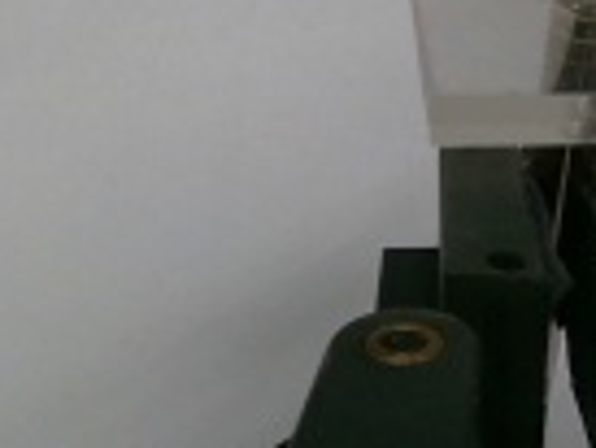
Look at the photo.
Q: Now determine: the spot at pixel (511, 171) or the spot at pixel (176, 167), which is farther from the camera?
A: It would be the spot at pixel (176, 167).
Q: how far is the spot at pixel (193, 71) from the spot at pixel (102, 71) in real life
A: About 0.014 m, straight-line.
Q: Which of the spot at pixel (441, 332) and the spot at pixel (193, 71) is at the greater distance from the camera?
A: My answer is the spot at pixel (193, 71).
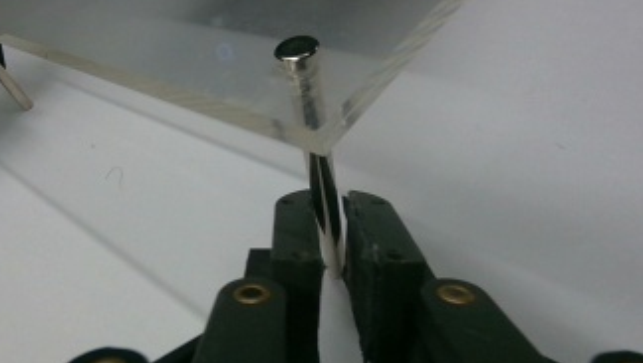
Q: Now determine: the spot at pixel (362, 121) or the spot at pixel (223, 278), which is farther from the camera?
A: It would be the spot at pixel (362, 121).
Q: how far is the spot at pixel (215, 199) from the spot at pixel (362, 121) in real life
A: About 0.060 m, straight-line.
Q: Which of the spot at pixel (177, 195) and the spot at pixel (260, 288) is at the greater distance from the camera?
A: My answer is the spot at pixel (177, 195).
